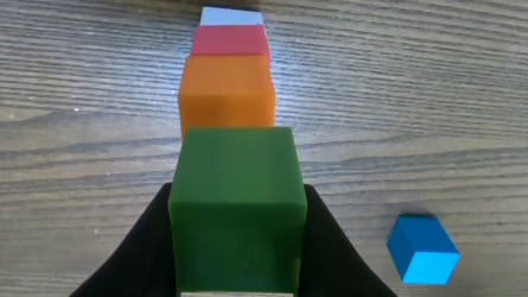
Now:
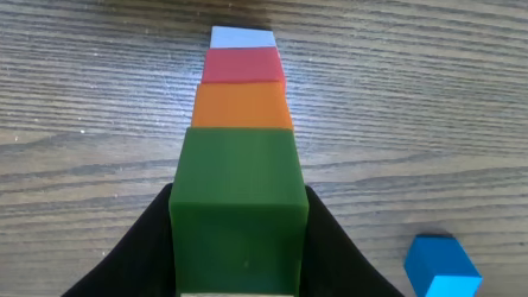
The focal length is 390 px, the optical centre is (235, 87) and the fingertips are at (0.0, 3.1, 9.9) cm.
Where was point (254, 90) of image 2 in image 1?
[240, 63]
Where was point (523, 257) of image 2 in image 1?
[501, 236]
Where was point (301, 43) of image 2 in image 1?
[289, 24]
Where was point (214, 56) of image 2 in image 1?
[203, 31]
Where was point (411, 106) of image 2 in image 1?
[393, 87]
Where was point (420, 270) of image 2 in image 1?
[402, 248]
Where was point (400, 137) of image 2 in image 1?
[383, 118]
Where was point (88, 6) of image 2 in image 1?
out of view
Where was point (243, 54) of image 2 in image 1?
[231, 29]
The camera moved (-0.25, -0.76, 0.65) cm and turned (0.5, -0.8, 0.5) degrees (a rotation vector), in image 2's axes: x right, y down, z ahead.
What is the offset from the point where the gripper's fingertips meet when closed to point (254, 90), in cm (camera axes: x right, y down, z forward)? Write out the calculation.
Same point in image 1: (240, 63)
Lens distortion: small
Corrected for the turn = (240, 63) rotated by (-0.5, 0.8, -0.5) degrees = (245, 66)
Shift in y = 66 - 90 = -24 px
Pixels from centre = 66 - 87 = -21 px
Depth = (focal length * move down - pixels from centre * move ahead) / shift = (390 * (-0.76) - (-21) * 0.65) / (-24) = (-296.4 - (-13.65)) / (-24) = -282.75 / (-24) = 11.8 cm
Right of the camera = (x - centre x) * depth / focal length = (254 - 235) * 11.8 / 390 = 0.6 cm
Down from the camera = (y - centre y) * depth / focal length = (90 - 87) * 11.8 / 390 = 0.1 cm
From the fingertips = (right, down, depth) - fingertips = (0.6, 0.1, 11.8) - (0.0, 3.1, 9.9) = (0.6, -3.0, 1.9) cm
Between the fingers? no
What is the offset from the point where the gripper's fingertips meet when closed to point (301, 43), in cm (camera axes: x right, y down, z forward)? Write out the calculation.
Same point in image 1: (289, 24)
Lens distortion: small
Corrected for the turn = (289, 24) rotated by (-0.5, 0.8, -0.5) degrees = (294, 27)
Shift in y = 27 - 43 = -16 px
Pixels from centre = 27 - 87 = -60 px
Depth = (focal length * move down - pixels from centre * move ahead) / shift = (390 * (-0.76) - (-60) * 0.65) / (-16) = (-296.4 - (-39)) / (-16) = -257.4 / (-16) = 16.1 cm
Right of the camera = (x - centre x) * depth / focal length = (301 - 235) * 16.1 / 390 = 2.7 cm
Down from the camera = (y - centre y) * depth / focal length = (43 - 87) * 16.1 / 390 = -1.8 cm
From the fingertips = (right, down, depth) - fingertips = (2.7, -1.8, 16.1) - (0.0, 3.1, 9.9) = (2.7, -4.9, 6.2) cm
Between the fingers? no
